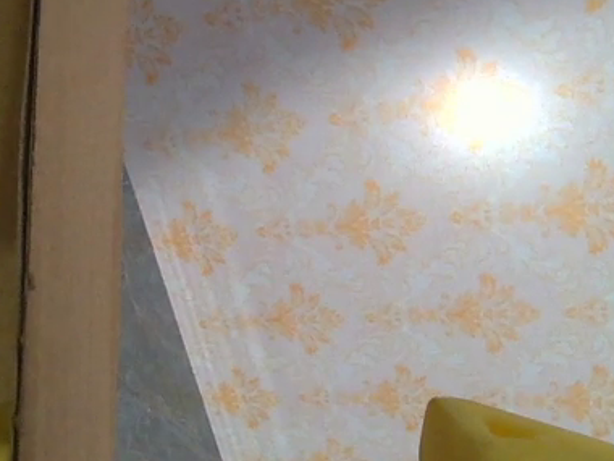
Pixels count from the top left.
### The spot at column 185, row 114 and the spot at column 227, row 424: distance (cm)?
26.4

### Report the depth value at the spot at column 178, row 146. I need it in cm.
40.1

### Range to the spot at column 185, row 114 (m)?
0.389

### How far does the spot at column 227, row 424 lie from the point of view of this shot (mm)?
518

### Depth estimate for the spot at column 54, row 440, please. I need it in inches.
3.1

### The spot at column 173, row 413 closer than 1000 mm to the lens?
yes

